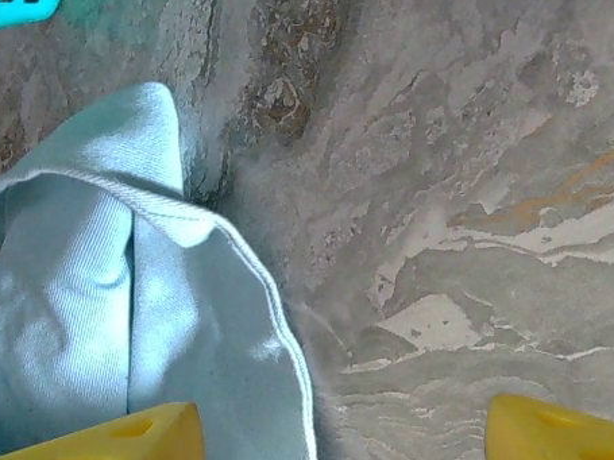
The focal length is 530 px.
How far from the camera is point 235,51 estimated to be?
0.22m

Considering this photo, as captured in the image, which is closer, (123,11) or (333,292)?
(333,292)

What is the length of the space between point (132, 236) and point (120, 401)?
0.08 meters

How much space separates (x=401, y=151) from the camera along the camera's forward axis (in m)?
0.17

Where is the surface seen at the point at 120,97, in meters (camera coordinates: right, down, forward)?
(-0.082, -0.058, 0.235)

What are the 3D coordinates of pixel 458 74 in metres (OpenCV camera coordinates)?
(0.046, -0.047, 0.156)

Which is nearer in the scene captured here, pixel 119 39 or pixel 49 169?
pixel 49 169

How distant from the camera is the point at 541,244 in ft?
0.49

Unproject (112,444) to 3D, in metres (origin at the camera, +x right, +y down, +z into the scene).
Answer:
(-0.028, 0.031, 0.077)

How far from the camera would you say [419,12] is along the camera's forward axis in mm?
161

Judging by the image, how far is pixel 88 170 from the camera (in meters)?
0.21

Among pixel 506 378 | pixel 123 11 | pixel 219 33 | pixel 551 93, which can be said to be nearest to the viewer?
pixel 551 93

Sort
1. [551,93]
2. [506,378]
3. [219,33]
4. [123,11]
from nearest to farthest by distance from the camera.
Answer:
[551,93], [506,378], [219,33], [123,11]

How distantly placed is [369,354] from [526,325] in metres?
0.06

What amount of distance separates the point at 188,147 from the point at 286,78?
2.69 inches

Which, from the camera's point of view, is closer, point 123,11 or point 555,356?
point 555,356

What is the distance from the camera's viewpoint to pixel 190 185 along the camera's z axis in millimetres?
250

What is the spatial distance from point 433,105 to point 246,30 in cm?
8.9

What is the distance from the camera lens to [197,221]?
210 mm

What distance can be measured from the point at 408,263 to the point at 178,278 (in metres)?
0.12

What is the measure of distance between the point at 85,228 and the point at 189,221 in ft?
0.22

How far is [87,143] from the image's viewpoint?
0.21 m

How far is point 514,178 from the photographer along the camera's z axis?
0.493 ft
